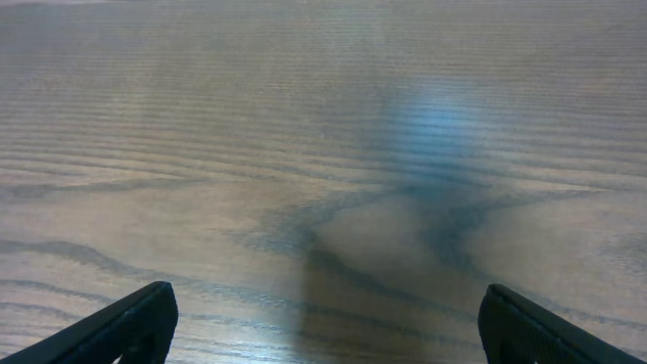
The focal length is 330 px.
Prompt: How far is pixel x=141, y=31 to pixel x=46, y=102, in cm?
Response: 9.9 cm or so.

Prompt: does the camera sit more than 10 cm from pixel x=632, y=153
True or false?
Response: true

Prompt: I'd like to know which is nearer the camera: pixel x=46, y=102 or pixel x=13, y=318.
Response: Pixel x=13, y=318 is closest.

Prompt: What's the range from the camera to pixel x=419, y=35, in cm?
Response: Around 25.8 cm.

